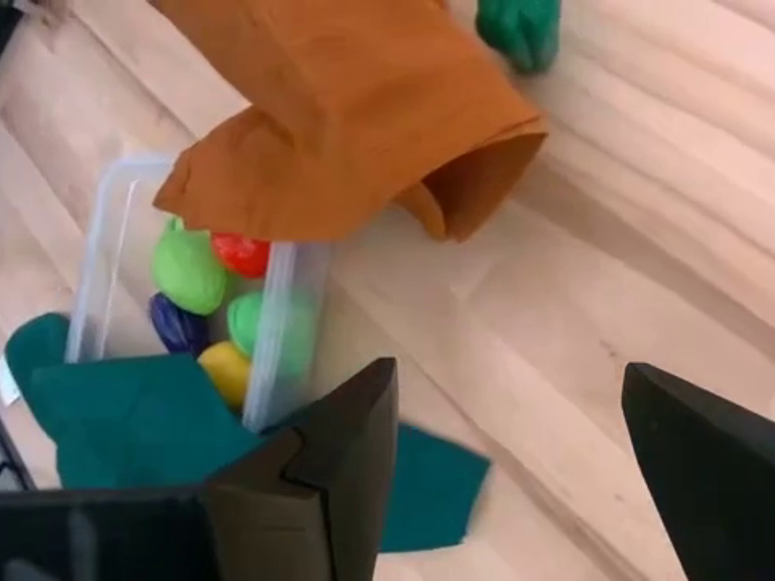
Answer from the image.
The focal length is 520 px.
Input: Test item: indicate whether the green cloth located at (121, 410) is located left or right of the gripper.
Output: Left
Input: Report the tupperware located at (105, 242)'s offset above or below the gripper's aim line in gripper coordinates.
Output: Down: 35 mm
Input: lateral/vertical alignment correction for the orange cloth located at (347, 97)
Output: Left: 43 mm, up: 57 mm
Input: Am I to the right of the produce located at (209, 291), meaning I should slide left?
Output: Yes
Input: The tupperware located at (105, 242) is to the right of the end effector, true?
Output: No
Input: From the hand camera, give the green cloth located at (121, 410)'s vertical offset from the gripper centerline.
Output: Down: 118 mm
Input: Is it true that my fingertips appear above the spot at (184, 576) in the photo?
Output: Yes
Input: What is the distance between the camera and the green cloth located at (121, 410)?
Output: About 311 mm
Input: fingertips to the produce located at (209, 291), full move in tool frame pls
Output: Left: 180 mm, down: 64 mm, forward: 232 mm
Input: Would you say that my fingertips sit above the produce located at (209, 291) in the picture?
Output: No
